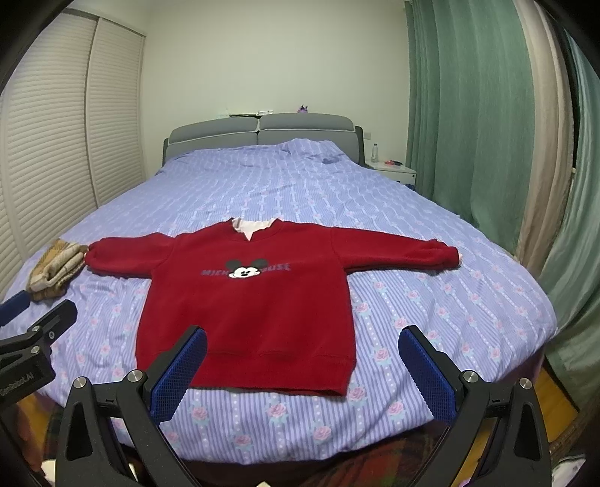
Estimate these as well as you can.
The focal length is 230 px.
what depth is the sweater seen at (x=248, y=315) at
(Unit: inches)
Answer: Estimated at 12.4 inches.
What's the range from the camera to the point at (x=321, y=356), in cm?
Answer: Roughly 27.5 centimetres from the viewpoint.
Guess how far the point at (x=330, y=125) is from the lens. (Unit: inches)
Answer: Somewhere near 71.1 inches.
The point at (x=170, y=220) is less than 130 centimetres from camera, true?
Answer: Yep
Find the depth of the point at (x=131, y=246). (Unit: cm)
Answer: Its depth is about 45.3 centimetres.
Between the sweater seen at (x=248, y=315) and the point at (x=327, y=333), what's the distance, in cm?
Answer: 11.4 centimetres
